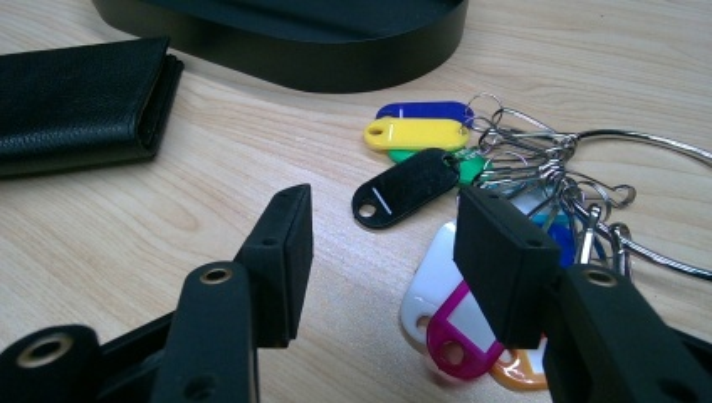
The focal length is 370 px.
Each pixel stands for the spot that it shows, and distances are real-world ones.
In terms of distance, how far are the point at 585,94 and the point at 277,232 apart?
0.19 meters

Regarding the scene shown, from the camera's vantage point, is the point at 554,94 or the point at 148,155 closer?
the point at 148,155

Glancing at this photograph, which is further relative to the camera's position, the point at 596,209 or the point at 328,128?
the point at 328,128

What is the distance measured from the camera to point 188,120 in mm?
192

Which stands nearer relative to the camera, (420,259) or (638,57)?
(420,259)

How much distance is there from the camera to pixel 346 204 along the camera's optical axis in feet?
0.51

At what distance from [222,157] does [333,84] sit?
0.07m

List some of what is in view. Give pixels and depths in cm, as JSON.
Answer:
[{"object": "tags", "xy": [420, 133], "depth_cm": 16.5}]

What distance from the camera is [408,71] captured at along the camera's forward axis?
19.8 centimetres

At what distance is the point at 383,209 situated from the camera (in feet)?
0.48

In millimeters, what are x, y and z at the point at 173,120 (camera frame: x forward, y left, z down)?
(193, 96, -43)

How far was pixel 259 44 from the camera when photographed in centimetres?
19.2

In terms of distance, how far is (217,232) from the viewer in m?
0.15

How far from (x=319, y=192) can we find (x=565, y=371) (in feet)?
0.38

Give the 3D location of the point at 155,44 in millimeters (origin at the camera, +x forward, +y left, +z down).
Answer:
(206, 114, -89)

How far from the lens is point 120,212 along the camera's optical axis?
0.516 ft

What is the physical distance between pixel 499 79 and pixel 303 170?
0.12m

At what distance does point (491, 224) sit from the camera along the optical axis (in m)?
0.08
